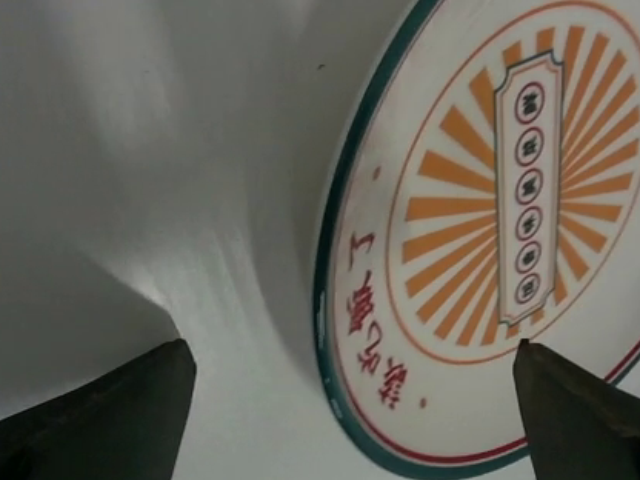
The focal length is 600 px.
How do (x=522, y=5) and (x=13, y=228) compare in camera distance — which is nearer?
(x=13, y=228)

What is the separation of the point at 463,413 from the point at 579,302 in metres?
0.069

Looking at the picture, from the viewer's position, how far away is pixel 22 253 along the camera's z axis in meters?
0.122

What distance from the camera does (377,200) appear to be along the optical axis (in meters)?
0.154

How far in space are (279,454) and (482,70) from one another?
126mm

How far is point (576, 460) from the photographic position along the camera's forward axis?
100 mm

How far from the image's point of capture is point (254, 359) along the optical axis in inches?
6.37

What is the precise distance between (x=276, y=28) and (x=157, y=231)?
0.164 feet

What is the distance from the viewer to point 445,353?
0.652 ft

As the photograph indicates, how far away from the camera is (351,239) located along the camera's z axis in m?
0.148

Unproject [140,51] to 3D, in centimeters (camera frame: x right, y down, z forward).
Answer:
(-3.3, -3.5, 11.9)

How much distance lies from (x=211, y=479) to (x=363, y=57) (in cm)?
12.1

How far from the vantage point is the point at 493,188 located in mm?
182

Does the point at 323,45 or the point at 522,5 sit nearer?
the point at 323,45

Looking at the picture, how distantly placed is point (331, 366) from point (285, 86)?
2.70 inches

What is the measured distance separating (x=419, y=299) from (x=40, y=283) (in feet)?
0.340

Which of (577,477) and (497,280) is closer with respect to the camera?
(577,477)

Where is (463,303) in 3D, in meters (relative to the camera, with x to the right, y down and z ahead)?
(0.048, 0.021, 0.195)

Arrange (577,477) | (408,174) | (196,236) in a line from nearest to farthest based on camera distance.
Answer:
(577,477)
(196,236)
(408,174)

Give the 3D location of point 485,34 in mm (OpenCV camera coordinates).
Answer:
(44, -54, 158)

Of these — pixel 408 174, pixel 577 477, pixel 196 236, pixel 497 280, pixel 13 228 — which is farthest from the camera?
pixel 497 280

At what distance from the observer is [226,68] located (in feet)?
0.422

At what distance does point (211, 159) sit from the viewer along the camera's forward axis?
13.4 centimetres
